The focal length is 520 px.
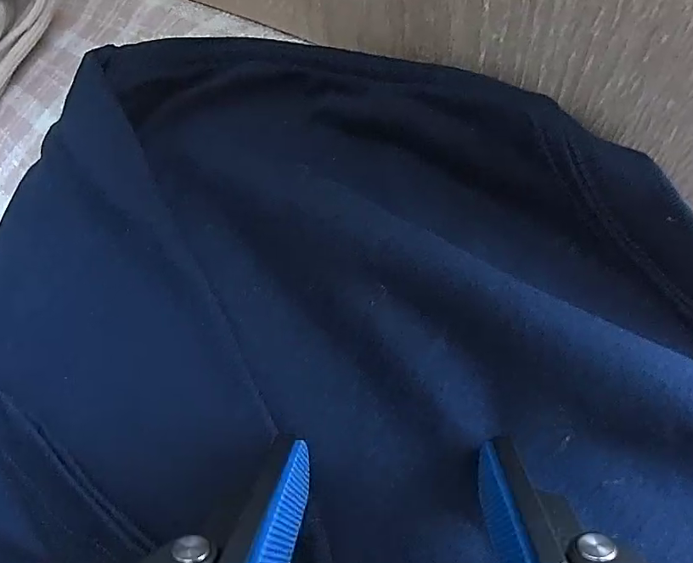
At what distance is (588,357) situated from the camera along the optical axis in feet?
0.422

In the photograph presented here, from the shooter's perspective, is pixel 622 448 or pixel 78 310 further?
pixel 78 310

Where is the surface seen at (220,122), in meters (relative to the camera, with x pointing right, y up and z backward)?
(-0.049, 0.061, -0.191)

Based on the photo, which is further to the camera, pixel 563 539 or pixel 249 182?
pixel 249 182

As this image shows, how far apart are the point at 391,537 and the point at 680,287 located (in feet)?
0.372

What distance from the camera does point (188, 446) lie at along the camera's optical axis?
0.482 feet

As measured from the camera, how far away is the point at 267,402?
14.9 centimetres

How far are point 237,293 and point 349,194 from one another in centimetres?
4.7

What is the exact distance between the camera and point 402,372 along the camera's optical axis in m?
0.142

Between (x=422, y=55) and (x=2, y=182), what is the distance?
0.725 feet

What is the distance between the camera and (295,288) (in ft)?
0.524

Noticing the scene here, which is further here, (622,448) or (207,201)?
(207,201)

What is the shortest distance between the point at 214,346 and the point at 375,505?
0.068m

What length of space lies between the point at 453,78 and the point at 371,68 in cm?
3.1

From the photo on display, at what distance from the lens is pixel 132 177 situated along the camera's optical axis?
186mm

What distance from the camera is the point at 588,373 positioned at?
0.128 meters

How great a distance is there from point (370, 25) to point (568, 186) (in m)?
0.101

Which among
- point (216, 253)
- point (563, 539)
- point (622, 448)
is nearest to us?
point (563, 539)

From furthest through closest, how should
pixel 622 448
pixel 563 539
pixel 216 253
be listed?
pixel 216 253 → pixel 622 448 → pixel 563 539

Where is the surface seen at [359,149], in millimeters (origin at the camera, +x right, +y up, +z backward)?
(4, 46, -178)

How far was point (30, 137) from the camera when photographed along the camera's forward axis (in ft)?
0.786

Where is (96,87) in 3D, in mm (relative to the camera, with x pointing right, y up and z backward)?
(-115, 89, -208)

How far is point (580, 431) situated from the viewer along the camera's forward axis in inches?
5.00
